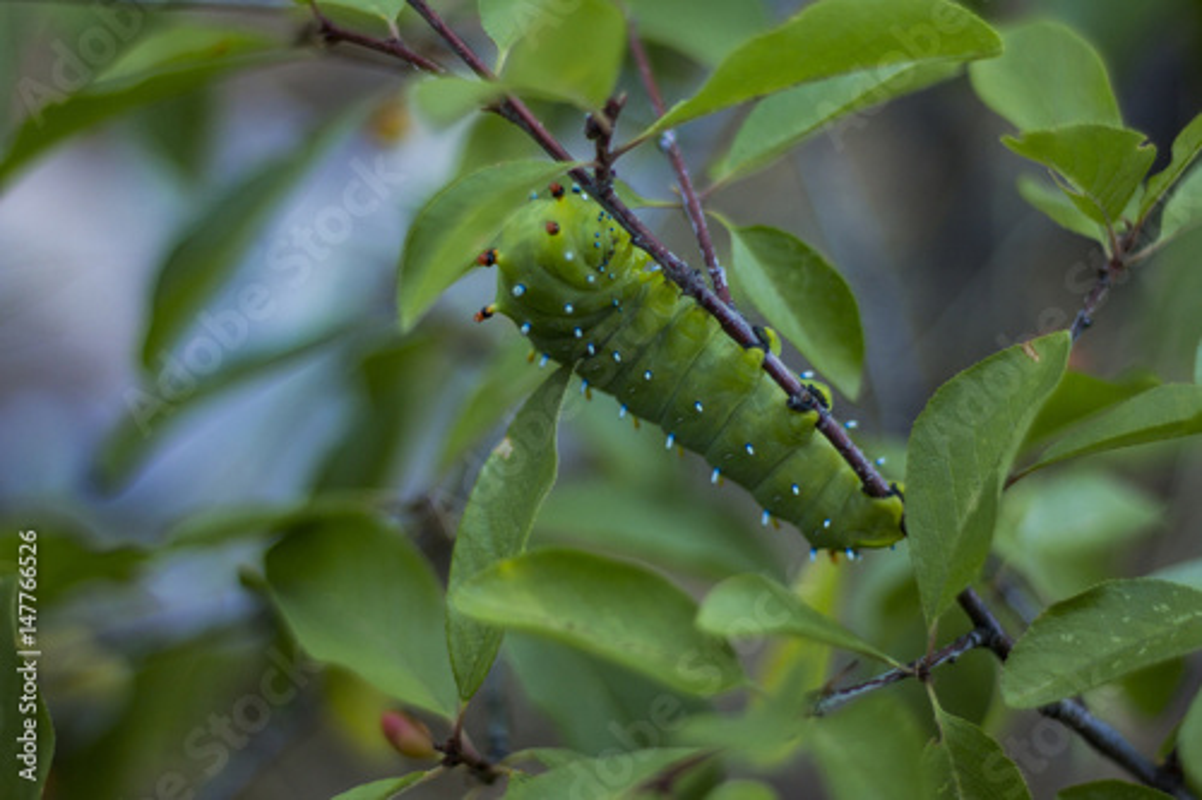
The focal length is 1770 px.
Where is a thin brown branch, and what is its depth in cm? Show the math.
Pixel: (679, 166)
Edge pixels: (626, 15), (727, 303)
Apparent size = √((727 − 626)² + (303 − 15)²) = 305 px
True size ≈ 5.1 cm
Depth = focal length × true size ÷ apparent size = 1770 × 5.1 ÷ 305 = 29.6 cm
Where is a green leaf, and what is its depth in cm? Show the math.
Pixel: (501, 520)
Edge pixels: (460, 697), (556, 371)
Apparent size = √((556 − 460)² + (697 − 371)²) = 340 px
True size ≈ 5.4 cm
Depth = focal length × true size ÷ apparent size = 1770 × 5.4 ÷ 340 = 28.1 cm
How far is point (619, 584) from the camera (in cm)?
25.6
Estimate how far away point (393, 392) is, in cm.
44.4
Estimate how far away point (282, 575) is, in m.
0.322
